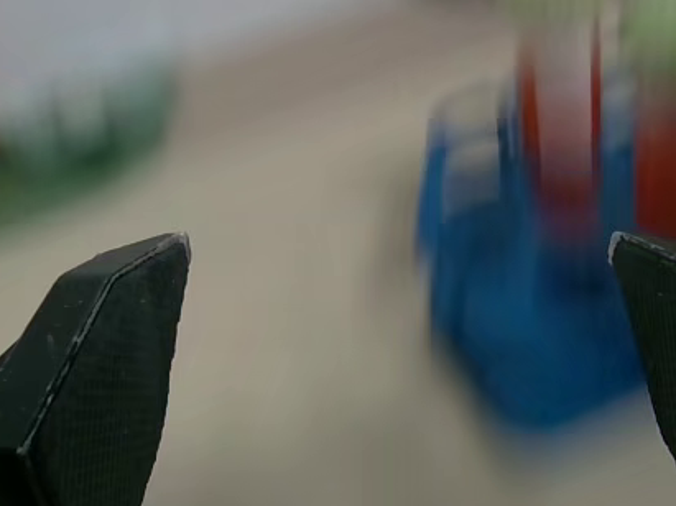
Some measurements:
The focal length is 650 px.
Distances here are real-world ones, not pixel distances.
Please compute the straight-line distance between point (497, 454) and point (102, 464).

About 14.9 centimeters

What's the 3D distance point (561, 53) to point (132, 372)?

About 17.5 centimeters

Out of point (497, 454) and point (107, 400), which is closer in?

Point (107, 400)

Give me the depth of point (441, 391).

About 22.1 centimeters

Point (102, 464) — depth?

About 7.0 centimeters

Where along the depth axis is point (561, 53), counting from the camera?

About 20.3 centimeters

